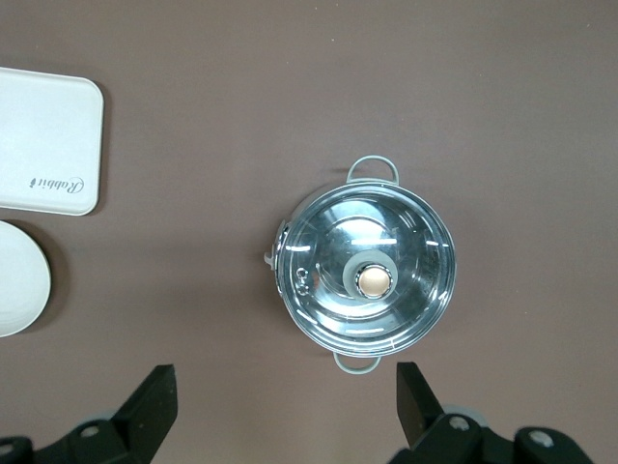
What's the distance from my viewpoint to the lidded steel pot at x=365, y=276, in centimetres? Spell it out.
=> forty-six centimetres
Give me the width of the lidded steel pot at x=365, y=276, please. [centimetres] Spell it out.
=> twenty-four centimetres
